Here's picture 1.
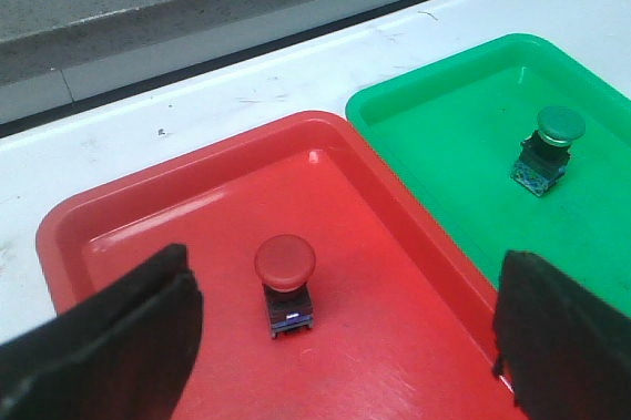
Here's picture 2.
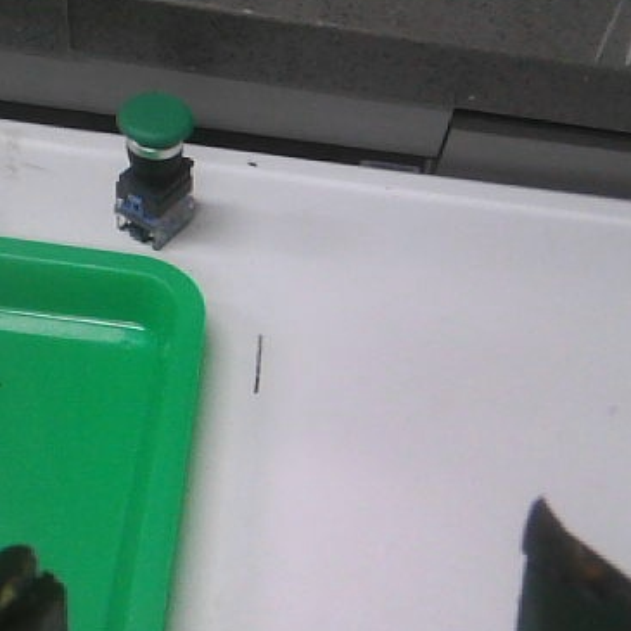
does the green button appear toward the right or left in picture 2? left
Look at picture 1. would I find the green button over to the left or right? right
